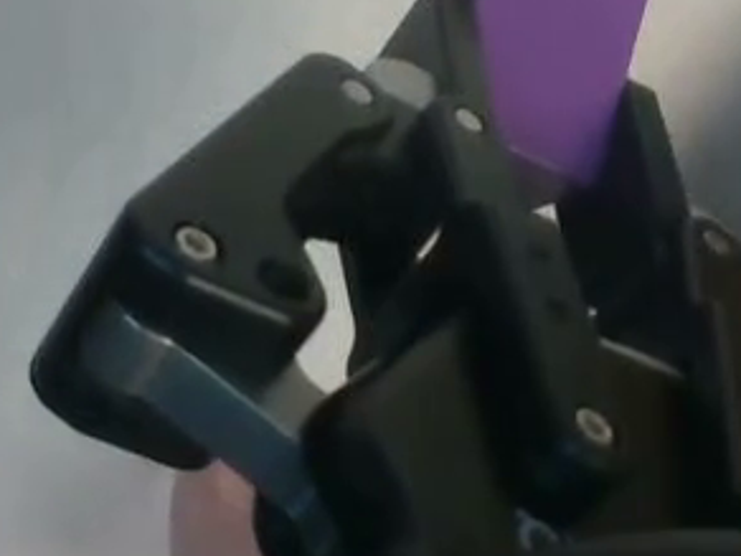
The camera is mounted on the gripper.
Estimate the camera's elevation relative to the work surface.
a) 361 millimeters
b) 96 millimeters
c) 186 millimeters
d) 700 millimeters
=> a
